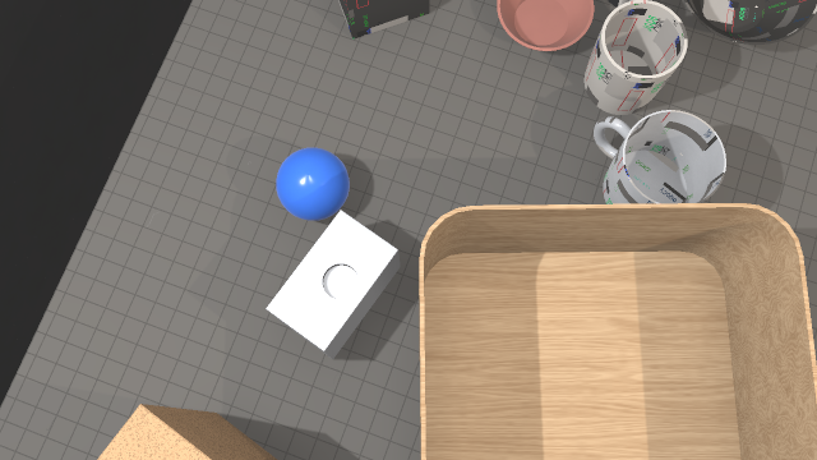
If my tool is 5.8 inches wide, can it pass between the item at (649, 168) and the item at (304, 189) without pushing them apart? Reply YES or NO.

YES

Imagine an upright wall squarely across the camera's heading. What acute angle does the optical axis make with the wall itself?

14 deg

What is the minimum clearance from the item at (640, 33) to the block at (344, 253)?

9.7 inches

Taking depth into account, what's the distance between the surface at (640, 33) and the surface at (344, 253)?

13.8 inches

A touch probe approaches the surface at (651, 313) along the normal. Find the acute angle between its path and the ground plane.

90 deg

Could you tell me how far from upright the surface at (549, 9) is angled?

90 deg

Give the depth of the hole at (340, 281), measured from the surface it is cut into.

0.3 inches

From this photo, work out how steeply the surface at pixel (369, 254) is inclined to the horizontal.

0 deg

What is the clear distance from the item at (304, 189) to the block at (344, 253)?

0.5 inches

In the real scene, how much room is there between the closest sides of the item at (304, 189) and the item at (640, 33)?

9.7 inches

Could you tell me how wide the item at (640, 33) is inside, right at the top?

2.7 inches

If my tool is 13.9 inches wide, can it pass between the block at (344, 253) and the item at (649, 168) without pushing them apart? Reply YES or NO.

NO

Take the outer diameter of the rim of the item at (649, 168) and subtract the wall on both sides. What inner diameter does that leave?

3.3 inches

